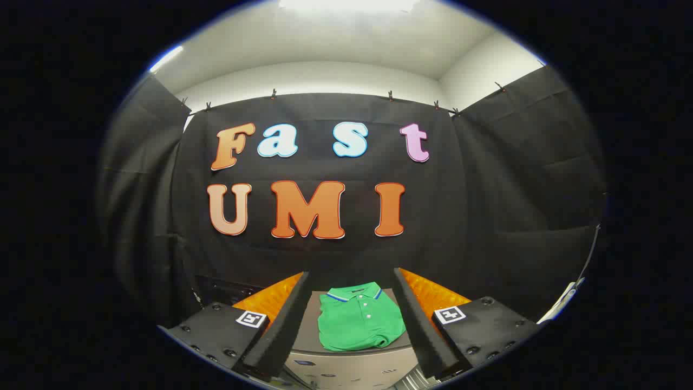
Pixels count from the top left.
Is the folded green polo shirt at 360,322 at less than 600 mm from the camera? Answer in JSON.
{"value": true}
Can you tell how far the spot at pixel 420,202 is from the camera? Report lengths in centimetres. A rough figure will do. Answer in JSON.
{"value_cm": 101}
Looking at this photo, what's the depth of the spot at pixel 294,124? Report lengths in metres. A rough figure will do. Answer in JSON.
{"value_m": 0.95}
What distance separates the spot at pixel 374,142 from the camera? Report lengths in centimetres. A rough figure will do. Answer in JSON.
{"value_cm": 101}
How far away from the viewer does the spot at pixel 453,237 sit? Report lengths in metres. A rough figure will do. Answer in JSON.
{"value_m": 1.02}
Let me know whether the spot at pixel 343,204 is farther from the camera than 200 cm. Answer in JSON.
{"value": false}
